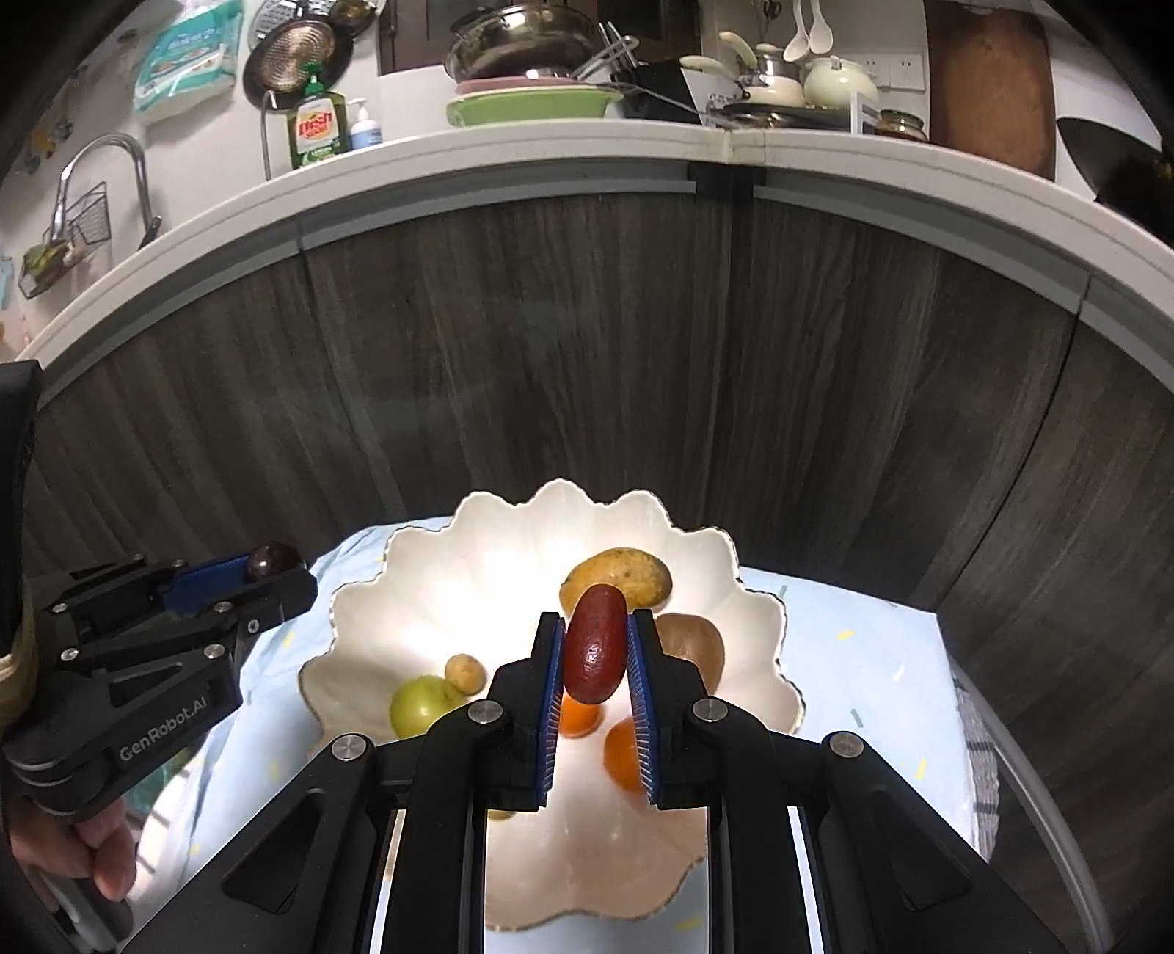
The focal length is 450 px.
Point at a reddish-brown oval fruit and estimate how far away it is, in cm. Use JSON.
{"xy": [593, 650], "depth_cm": 10.8}
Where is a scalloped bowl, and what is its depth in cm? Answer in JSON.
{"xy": [470, 584], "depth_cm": 32.1}
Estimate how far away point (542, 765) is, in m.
0.067
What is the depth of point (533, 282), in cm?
40.1
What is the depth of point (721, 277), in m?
0.471
